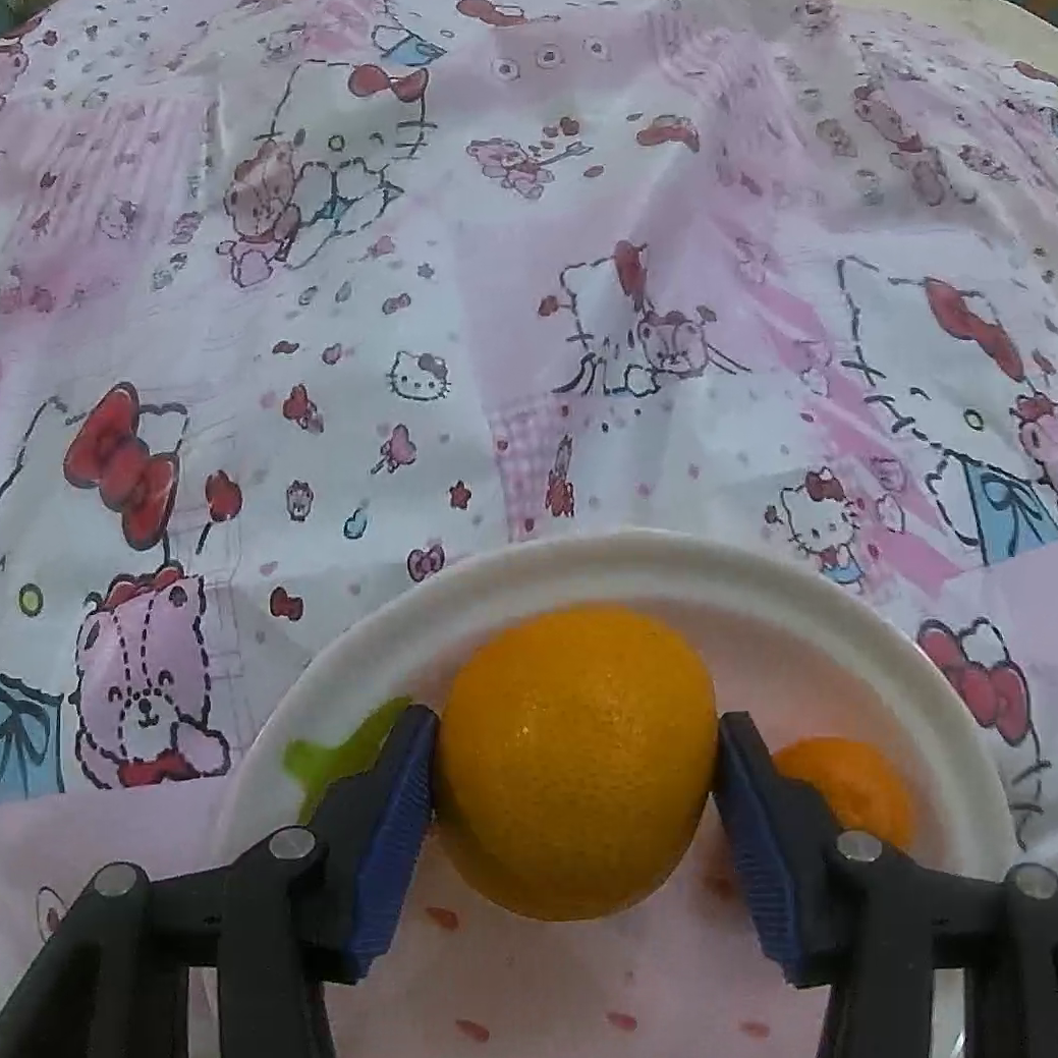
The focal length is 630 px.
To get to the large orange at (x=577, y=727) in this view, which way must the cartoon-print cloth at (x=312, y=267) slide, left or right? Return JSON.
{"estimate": "right"}
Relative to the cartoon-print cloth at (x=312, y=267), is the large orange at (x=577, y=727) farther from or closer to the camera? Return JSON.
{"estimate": "closer"}
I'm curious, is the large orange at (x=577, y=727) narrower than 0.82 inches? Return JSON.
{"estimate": false}
